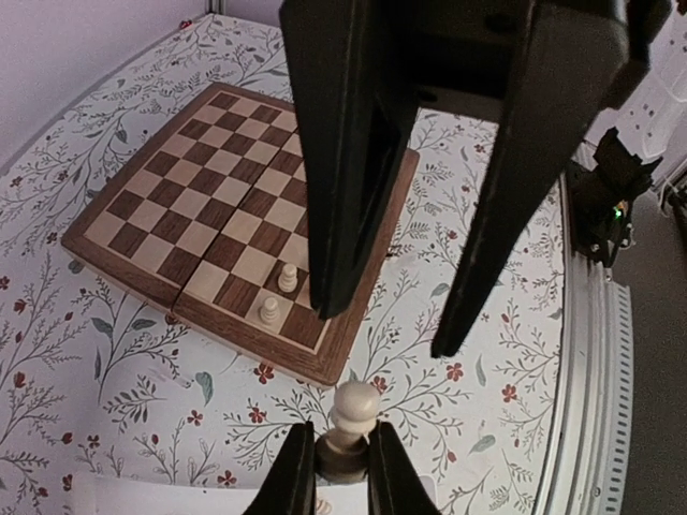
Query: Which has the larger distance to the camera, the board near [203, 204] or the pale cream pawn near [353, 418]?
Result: The board
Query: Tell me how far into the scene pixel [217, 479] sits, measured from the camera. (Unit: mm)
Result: 231 mm
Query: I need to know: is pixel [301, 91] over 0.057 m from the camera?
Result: Yes
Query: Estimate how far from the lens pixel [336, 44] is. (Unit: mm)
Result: 68 mm
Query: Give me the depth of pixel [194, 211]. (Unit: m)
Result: 0.320 m
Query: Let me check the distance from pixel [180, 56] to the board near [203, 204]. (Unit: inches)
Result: 13.6 in
